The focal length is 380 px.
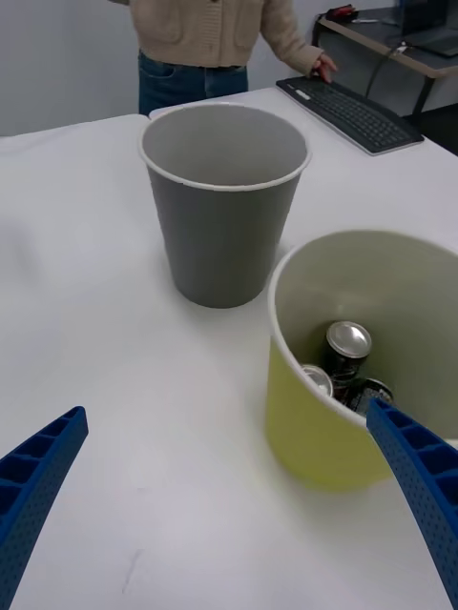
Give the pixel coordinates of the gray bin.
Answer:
(225, 237)

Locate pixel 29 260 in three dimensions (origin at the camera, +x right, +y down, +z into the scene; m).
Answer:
(-0.316, -0.076, 0.600)

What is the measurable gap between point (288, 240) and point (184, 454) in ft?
1.324

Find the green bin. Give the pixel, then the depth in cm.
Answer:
(314, 428), 28.4 cm

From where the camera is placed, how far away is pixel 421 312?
0.386 metres

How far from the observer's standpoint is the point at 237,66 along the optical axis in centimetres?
105.2

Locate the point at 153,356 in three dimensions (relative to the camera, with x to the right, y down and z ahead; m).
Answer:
(-0.097, 0.067, 0.509)

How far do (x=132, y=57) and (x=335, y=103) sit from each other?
1043 mm

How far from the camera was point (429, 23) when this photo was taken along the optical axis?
6.002ft

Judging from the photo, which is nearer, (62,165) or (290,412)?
(290,412)

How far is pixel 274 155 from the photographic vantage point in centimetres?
51.3

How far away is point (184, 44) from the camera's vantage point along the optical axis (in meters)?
0.942

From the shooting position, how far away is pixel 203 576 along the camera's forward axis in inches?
14.10

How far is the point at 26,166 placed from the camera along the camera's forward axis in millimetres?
768

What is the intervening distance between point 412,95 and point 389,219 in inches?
83.33

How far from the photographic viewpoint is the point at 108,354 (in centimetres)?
50.6

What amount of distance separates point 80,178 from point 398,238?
0.639m

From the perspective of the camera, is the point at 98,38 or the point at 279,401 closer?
the point at 279,401

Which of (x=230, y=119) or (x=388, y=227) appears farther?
(x=388, y=227)
